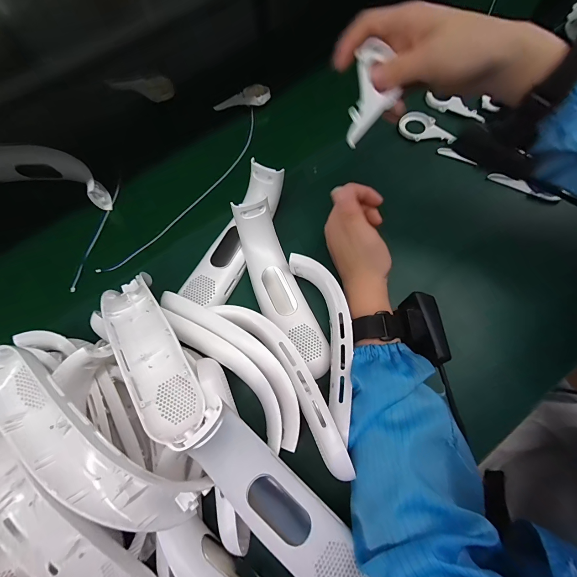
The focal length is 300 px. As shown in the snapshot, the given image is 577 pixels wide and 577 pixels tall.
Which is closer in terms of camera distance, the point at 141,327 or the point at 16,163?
the point at 141,327

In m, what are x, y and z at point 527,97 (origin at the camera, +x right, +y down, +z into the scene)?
(0.196, -0.158, 0.247)

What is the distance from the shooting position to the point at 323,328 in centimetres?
32.6

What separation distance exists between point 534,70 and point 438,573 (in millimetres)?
366

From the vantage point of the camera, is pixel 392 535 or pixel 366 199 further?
pixel 366 199

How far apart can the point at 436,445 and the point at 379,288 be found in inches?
5.42

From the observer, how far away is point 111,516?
0.210 metres

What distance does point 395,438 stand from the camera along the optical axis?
0.754 feet

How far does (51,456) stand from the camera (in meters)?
0.220

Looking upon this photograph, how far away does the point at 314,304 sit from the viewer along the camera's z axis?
0.340 meters

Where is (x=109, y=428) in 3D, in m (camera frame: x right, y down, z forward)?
(-0.158, 0.123, 0.264)

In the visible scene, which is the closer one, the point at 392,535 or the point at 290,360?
the point at 392,535

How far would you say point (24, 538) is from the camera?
0.718 feet

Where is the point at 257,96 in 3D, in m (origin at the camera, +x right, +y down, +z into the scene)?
(-0.046, -0.289, 0.451)

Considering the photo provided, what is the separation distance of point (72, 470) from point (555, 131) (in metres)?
0.462

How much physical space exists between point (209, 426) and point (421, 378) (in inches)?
6.40

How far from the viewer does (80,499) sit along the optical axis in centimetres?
21.0

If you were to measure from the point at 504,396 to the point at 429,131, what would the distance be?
1.192ft

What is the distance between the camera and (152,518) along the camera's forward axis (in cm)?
22.3

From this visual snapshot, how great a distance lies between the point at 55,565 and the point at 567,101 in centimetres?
52.9

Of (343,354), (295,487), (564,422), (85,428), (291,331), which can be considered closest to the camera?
(85,428)

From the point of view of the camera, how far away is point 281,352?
0.931ft

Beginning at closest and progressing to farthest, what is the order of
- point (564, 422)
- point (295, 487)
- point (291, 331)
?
point (295, 487)
point (291, 331)
point (564, 422)
